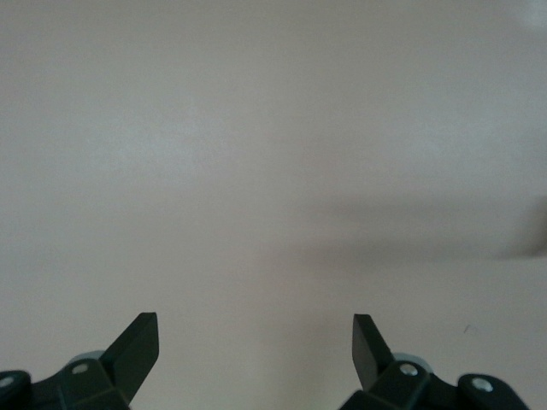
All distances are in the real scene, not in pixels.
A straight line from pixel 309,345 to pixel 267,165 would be 14.3 inches long.
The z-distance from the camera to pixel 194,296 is 25.2 inches.
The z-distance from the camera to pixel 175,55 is 23.2 inches.
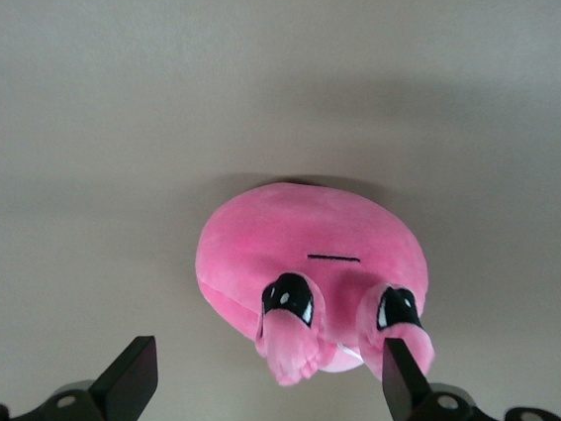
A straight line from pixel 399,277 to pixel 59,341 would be 15.1 inches long.
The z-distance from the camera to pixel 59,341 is 16.9 inches.
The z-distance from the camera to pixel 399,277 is 9.8 inches.
